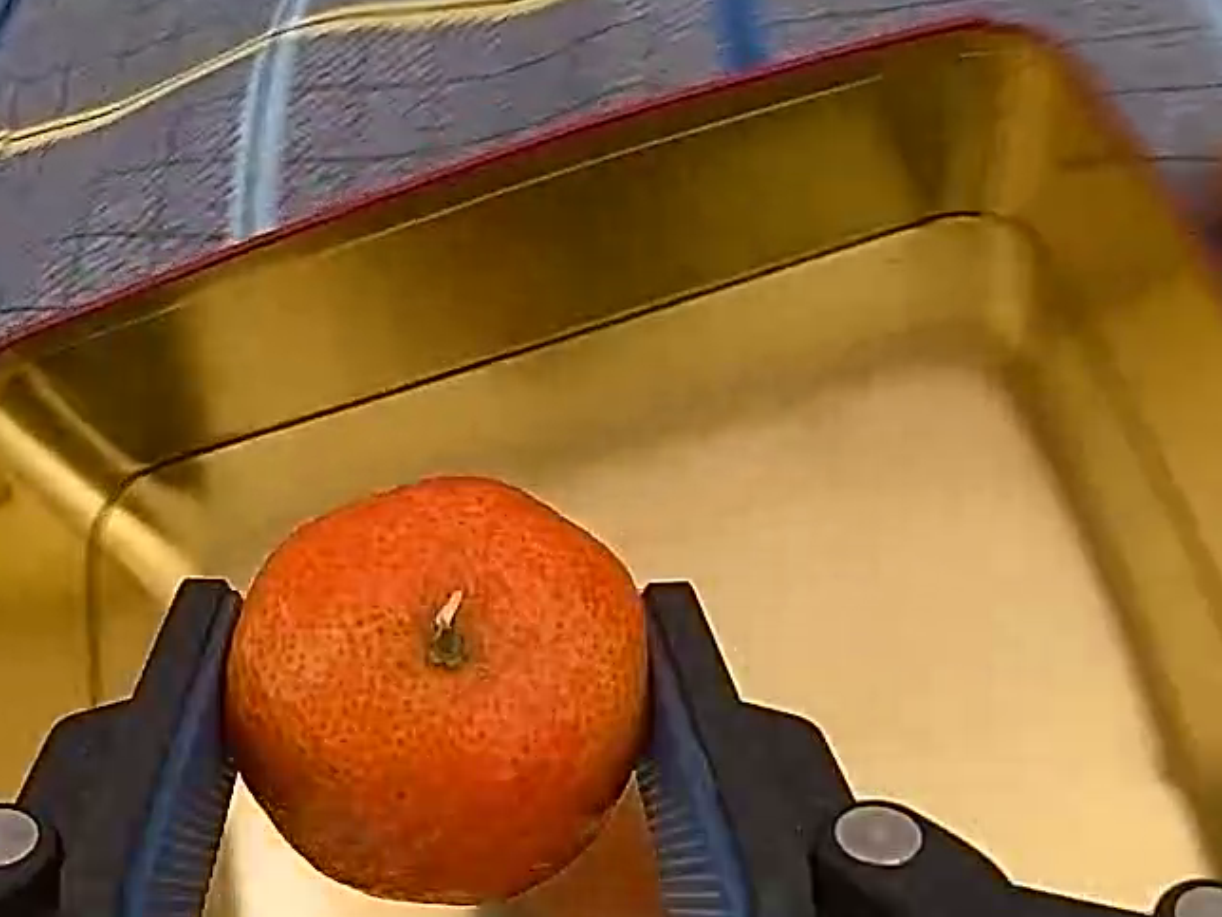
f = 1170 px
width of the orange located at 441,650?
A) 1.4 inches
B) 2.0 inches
A)
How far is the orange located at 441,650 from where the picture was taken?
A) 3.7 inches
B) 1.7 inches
A)
